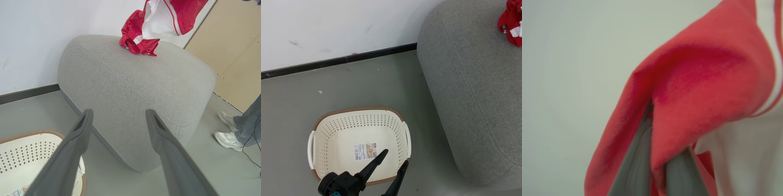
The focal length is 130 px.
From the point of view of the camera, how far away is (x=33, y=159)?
15.82 inches

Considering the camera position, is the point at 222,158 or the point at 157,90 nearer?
the point at 157,90

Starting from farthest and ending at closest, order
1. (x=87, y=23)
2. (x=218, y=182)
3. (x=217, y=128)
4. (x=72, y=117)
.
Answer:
(x=217, y=128)
(x=218, y=182)
(x=72, y=117)
(x=87, y=23)

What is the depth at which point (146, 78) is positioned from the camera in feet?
1.351

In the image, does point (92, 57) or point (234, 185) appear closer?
point (92, 57)

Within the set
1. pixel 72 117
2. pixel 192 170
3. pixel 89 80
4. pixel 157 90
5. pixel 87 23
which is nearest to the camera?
pixel 192 170

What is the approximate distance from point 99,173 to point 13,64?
503mm

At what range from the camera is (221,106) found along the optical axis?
1.551m

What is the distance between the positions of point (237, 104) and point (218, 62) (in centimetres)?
53.0

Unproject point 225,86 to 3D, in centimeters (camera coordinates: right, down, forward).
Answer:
(107.2, -12.5, 155.9)

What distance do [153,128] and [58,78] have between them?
0.580 m

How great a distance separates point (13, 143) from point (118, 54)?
0.393m

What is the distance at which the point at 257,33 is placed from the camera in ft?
4.071

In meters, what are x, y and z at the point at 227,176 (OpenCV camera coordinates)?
(0.566, 0.457, 0.801)

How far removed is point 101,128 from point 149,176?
30.2 cm

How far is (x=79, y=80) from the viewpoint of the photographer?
46.6cm

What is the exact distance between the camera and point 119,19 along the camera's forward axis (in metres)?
0.661

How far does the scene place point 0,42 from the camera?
1.208 ft

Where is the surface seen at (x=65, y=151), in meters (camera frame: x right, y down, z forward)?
(-0.033, 0.028, 0.068)

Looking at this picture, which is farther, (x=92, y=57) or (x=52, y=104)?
(x=52, y=104)

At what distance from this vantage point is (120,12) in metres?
0.632

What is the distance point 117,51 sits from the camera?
46.4 cm

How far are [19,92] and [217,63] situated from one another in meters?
1.771
